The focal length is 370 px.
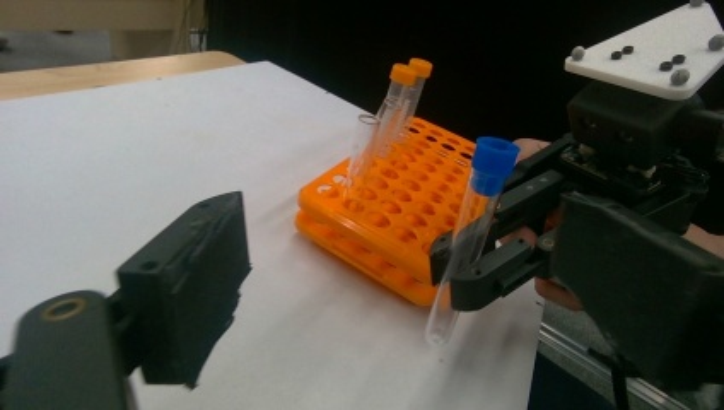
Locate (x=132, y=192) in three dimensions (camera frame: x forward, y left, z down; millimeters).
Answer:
(293, 183, -10)

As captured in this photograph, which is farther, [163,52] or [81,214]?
[163,52]

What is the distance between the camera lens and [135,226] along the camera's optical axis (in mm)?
267

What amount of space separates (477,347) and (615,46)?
0.203 metres

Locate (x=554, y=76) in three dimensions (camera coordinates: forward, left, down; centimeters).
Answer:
(90.7, -47.4, -31.8)

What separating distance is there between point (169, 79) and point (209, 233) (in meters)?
0.463

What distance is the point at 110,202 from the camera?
0.913 ft

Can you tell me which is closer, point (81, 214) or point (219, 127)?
point (81, 214)

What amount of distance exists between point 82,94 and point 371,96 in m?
0.934

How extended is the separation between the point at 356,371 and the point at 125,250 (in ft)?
0.569

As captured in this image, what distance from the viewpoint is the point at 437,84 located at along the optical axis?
1080mm

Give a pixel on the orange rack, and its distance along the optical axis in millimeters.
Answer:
(385,212), 282 millimeters

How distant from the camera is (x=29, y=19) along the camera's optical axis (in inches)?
48.16

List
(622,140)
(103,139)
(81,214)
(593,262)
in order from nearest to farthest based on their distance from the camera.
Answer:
(593,262) < (622,140) < (81,214) < (103,139)

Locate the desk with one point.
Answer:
[128,144]

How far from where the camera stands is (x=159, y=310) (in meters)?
0.067

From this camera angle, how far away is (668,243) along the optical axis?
6.4cm

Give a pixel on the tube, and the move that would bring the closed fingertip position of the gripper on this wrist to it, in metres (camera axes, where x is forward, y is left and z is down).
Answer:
(468,231), offset (0.044, -0.035, 0.009)

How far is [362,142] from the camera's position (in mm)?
247

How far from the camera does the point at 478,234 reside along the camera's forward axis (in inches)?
6.13
